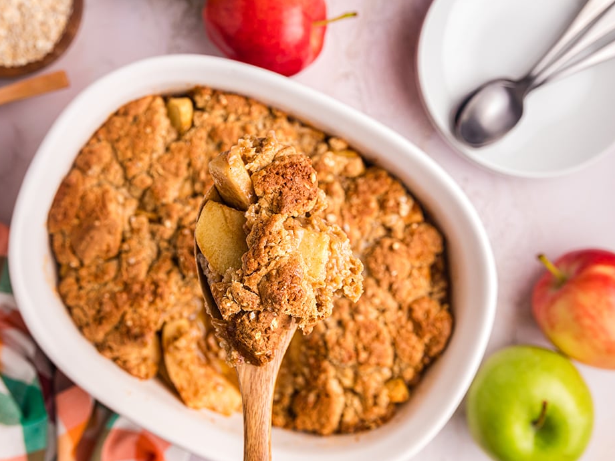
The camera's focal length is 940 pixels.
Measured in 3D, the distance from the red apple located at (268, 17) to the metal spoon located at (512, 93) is 16 cm.
